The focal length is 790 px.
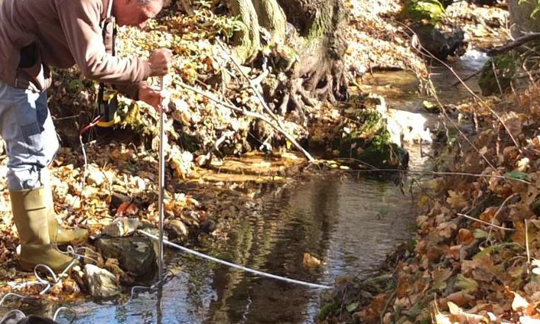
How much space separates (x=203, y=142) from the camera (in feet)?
29.7

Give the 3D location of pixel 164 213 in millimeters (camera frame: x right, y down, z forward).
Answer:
(-989, 482, 7373)

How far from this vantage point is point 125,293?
599 centimetres

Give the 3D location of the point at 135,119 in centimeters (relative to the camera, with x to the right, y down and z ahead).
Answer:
(-146, -46, 856)

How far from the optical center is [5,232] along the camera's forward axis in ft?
21.3

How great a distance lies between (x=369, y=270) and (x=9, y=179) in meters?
2.77

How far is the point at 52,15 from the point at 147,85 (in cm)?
84

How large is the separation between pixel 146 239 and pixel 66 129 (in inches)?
95.3

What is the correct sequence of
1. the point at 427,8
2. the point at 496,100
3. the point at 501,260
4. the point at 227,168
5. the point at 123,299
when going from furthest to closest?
the point at 427,8 → the point at 227,168 → the point at 496,100 → the point at 123,299 → the point at 501,260

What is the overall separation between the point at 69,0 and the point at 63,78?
3413 millimetres

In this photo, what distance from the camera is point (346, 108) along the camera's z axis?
10.5m

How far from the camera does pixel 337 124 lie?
9.98m

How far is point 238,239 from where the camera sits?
7.11 meters

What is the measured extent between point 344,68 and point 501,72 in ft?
9.67

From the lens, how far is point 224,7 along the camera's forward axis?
1117cm

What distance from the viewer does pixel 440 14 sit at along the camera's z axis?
15.7 m

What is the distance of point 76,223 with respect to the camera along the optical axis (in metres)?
6.93

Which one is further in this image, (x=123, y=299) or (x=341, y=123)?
(x=341, y=123)

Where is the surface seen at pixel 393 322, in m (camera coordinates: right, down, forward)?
(0.71, 0.92, 4.53)

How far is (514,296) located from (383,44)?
1105cm

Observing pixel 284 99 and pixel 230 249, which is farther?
pixel 284 99

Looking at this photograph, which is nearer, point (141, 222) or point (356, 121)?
point (141, 222)

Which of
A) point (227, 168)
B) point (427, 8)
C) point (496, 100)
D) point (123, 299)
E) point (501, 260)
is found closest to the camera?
point (501, 260)
